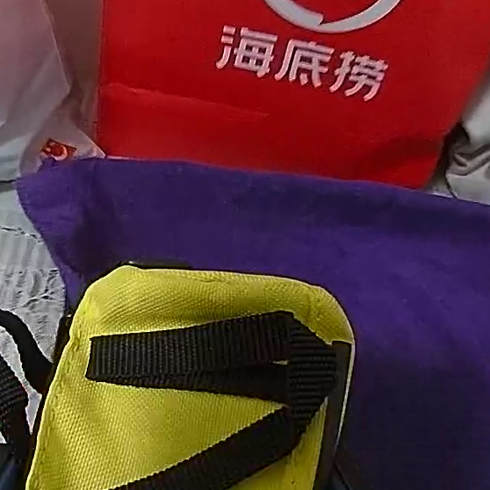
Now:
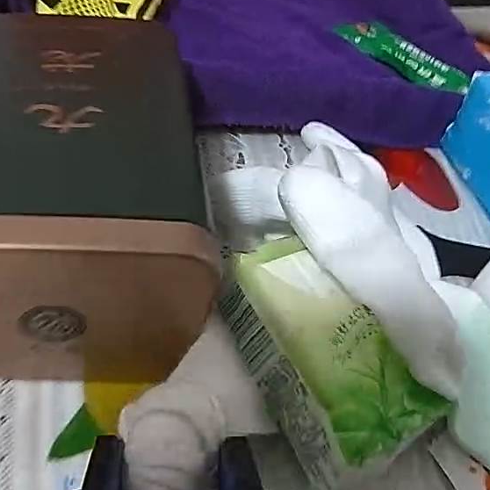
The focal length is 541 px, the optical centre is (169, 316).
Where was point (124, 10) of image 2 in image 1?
hidden
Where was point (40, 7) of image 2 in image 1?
hidden
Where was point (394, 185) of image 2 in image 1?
out of view
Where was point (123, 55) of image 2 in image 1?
out of view
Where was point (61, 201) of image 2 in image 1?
out of view
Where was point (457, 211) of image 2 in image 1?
out of view
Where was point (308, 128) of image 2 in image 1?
out of view
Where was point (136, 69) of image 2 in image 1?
out of view
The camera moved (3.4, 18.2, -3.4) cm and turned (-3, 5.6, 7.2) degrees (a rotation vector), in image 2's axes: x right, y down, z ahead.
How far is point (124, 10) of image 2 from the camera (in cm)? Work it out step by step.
Same point in image 1: hidden, so can't triangulate
Depth ≈ 27.0 cm
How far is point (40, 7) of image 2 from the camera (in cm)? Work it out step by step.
Same point in image 1: hidden, so can't triangulate
Depth ≈ 26.0 cm
